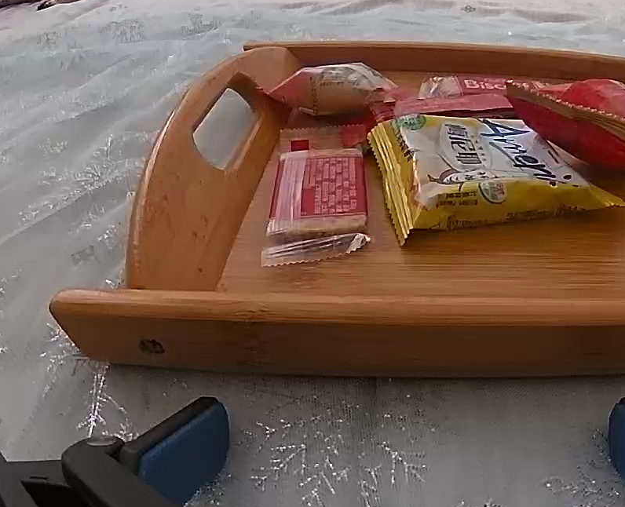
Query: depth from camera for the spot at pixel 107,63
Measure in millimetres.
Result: 412
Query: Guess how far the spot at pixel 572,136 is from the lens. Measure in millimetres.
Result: 216
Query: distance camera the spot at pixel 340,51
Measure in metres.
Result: 0.349
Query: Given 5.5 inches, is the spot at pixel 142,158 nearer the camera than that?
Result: nope
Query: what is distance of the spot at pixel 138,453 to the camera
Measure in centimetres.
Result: 10.4
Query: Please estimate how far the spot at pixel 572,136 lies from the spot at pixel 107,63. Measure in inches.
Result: 13.5
